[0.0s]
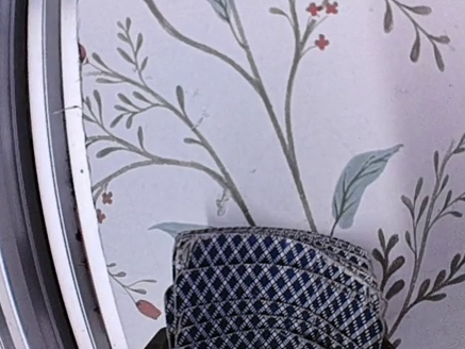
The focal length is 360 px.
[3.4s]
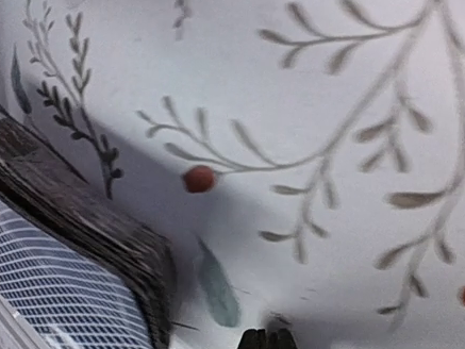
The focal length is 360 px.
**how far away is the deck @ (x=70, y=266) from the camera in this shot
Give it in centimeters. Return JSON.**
{"estimate_cm": 8.5}

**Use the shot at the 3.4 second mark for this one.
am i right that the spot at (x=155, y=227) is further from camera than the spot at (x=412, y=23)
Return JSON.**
{"estimate": true}

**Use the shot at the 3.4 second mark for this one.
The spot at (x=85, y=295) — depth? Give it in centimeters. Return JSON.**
{"estimate_cm": 8.8}

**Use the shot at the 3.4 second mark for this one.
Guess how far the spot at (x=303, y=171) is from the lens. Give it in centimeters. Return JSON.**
{"estimate_cm": 7.7}

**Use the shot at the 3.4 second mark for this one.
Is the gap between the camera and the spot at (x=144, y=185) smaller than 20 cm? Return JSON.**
{"estimate": true}

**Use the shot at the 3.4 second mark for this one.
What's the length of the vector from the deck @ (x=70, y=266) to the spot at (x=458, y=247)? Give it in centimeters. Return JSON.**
{"estimate_cm": 9.1}

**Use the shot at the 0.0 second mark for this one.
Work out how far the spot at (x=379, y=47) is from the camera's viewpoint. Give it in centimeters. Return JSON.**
{"estimate_cm": 9.2}

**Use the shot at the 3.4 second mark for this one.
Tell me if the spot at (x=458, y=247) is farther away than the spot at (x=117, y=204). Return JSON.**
{"estimate": false}

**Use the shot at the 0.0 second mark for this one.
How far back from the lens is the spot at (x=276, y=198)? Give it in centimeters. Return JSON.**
{"estimate_cm": 10.1}

